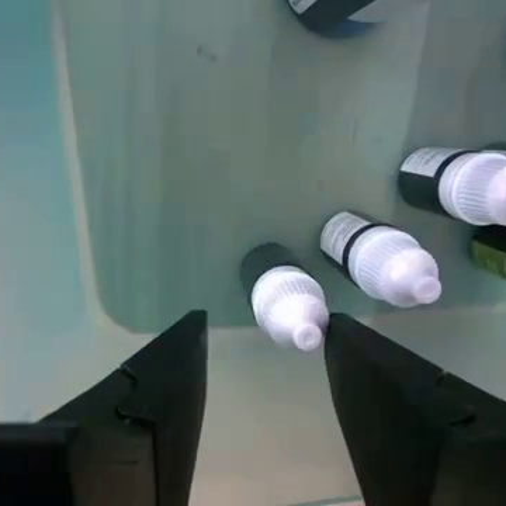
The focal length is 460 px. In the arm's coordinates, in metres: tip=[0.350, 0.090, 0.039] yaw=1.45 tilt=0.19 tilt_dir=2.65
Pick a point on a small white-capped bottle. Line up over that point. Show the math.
Small white-capped bottle: pixel (288, 294)
Where the gripper would land: (276, 336)
Offset right in the image ≈ 0.003 m
Offset up in the image ≈ 0.010 m
Image right, in the arm's axes = (cos(yaw), sin(yaw)) = (cos(1.45), sin(1.45)) = (0.121, 0.993)
Image up, in the arm's axes = (-sin(yaw), cos(yaw)) = (-0.993, 0.121)
Move = offset right × image right + offset up × image up = 0.003 × (0.121, 0.993) + 0.010 × (-0.993, 0.121) = (-0.010, 0.004) m
Goal = tip + move = (0.350, 0.090) + (-0.010, 0.004) = (0.340, 0.094) m
Distance to move = √((-0.010)² + 0.004²) = 0.011 m
Lined up to begin with (within 0.02 m)? 0.011 < 0.02, so yes
